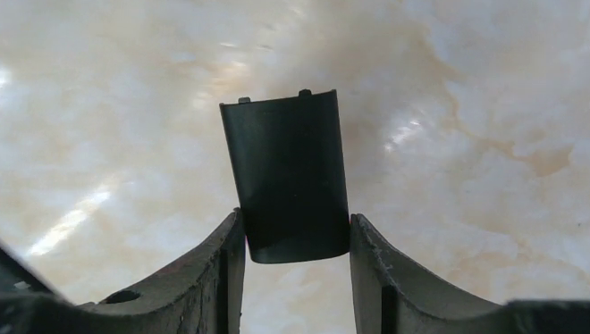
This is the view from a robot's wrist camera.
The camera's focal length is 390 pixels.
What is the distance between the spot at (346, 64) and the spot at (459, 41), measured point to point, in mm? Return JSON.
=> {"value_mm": 51}
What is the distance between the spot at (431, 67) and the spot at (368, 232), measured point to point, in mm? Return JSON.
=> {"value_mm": 91}
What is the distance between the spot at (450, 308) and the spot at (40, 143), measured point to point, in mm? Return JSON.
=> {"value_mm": 223}
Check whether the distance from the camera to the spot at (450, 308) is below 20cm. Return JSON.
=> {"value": true}
